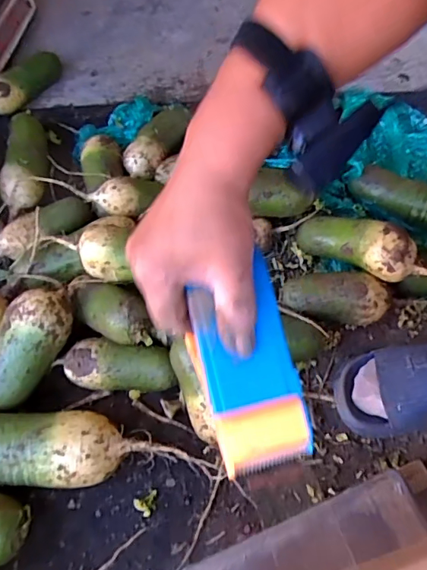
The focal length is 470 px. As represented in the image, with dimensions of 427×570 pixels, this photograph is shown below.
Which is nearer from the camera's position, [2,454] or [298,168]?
[298,168]

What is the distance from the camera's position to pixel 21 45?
900mm

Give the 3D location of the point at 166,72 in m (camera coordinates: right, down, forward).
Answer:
(-0.091, -0.407, 0.901)

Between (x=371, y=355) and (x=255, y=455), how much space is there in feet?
1.154

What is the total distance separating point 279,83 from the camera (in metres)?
0.274

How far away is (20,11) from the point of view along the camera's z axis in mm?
906

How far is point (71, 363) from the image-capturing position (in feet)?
1.850

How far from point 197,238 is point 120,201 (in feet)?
1.275

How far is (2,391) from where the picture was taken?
553 mm

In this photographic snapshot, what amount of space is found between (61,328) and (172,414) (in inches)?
6.70

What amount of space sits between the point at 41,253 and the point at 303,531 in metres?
0.450

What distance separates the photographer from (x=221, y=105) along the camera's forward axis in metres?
0.285

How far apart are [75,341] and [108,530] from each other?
0.218 metres

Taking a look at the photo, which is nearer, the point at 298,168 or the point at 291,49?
the point at 291,49

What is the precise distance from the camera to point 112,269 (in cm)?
57.2

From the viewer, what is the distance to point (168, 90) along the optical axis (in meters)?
0.885

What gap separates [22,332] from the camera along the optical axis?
0.548 metres

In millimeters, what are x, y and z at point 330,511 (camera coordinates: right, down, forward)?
(110, 213, 449)

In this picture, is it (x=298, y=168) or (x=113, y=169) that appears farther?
(x=113, y=169)

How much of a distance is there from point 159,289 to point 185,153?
89mm

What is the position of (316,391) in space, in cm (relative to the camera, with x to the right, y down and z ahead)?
(13.3, 13.7, 61.1)

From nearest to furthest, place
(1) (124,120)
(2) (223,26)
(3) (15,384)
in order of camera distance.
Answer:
(3) (15,384) → (1) (124,120) → (2) (223,26)

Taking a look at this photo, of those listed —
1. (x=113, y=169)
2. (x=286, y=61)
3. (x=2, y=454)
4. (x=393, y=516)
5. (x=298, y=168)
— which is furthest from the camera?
(x=113, y=169)
